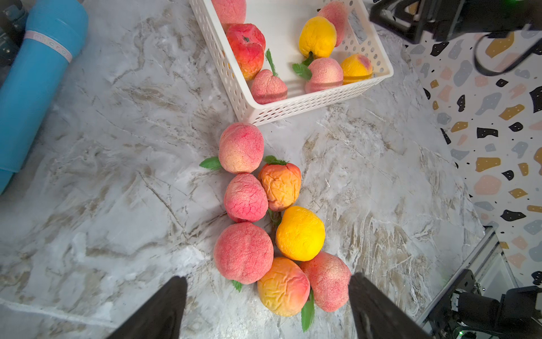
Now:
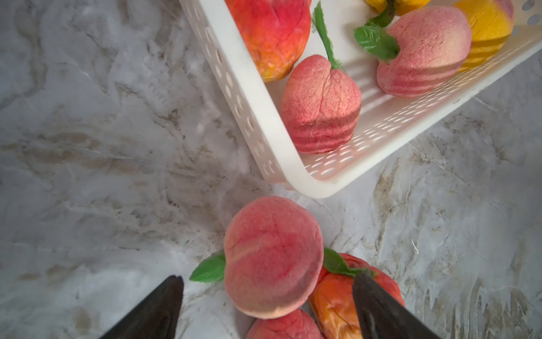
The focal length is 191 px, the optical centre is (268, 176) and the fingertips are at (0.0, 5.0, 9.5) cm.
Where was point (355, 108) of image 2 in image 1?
[282, 91]
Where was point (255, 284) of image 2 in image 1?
[233, 148]
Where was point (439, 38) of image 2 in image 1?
[325, 70]
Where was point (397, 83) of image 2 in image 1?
[311, 90]
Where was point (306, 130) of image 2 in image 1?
[260, 99]
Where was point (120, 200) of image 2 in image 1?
[170, 121]
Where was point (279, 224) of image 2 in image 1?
[245, 128]
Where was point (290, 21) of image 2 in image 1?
[254, 53]
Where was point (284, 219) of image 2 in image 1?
[247, 126]
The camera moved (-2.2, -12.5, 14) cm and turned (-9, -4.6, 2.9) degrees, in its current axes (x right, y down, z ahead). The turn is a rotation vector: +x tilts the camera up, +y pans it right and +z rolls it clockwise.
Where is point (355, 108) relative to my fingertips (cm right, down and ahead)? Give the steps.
Same point in image 1: (282, 91)
Lens distortion: small
Without the rotation = (282, 91) rotated by (9, 4.6, -2.9) degrees = (294, 50)
Disparity in x = 294 − 355 = -61 px
Pixels from centre = 294 − 268 = 26 px
Depth = (focal length × move right − pixels from centre × move ahead) ÷ disparity = (191 × (-2.2) − 26 × 14) ÷ (-61) = (-420.2 − 364) ÷ (-61) = -784.2 ÷ (-61) = 12.9 cm
Right of the camera ≈ 5.9 cm
Down from the camera ≈ -4.3 cm
From the fingertips = (right, down, depth) − fingertips = (5.9, -4.3, 12.9) − (0.0, 5.0, 9.5) = (5.9, -9.3, 3.4) cm
Between the fingers? no
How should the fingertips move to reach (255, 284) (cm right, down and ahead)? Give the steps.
Same point in image 1: (233, 148)
Lens distortion: small
Without the rotation = (233, 148) rotated by (9, 4.6, -2.9) degrees = (246, 118)
Disparity in y = 118 − 284 = -166 px
Pixels from centre = 118 − 176 = -58 px
Depth = (focal length × move down − pixels from centre × move ahead) ÷ disparity = (191 × (-12.5) − (-58) × 14) ÷ (-166) = (-2387.5 − (-812)) ÷ (-166) = -1575.5 ÷ (-166) = 9.5 cm
Right of the camera ≈ -0.6 cm
Down from the camera ≈ 5.1 cm
From the fingertips = (right, down, depth) − fingertips = (-0.6, 5.1, 9.5) − (0.0, 5.0, 9.5) = (-0.6, 0.1, 0.0) cm
Between the fingers? yes
